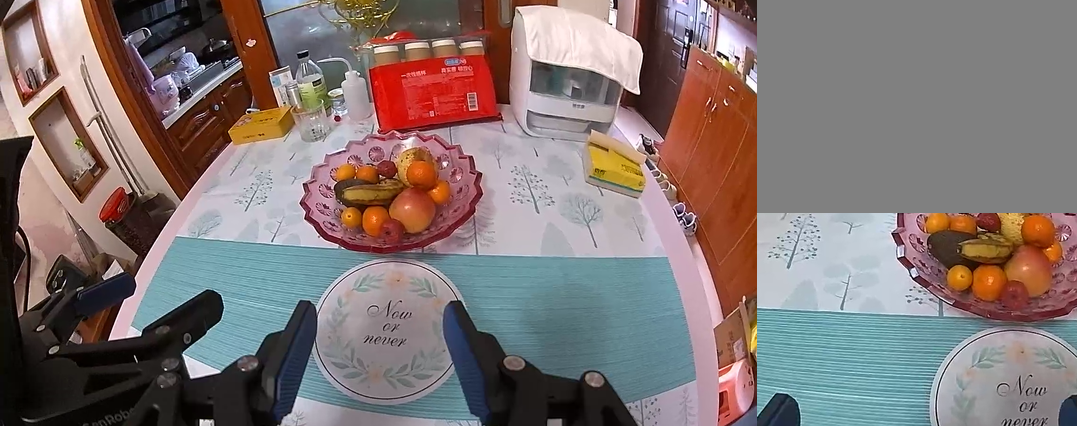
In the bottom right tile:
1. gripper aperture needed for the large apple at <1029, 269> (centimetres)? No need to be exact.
Roughly 6 centimetres
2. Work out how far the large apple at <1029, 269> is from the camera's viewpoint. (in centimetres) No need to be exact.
Roughly 40 centimetres
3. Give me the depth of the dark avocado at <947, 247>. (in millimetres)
Roughly 423 millimetres
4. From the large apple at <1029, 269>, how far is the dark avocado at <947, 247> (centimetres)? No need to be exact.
Roughly 11 centimetres
